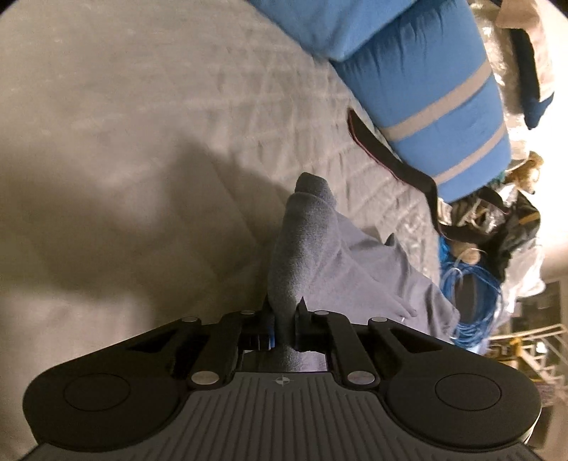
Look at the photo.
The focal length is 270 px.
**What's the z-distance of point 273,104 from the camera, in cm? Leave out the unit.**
25.4

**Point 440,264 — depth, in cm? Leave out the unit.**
70.4

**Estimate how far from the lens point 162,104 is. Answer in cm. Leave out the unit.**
16.3

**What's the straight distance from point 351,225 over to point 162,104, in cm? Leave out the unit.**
22.1

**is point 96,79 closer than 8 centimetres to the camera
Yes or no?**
No

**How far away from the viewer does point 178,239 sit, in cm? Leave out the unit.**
15.8

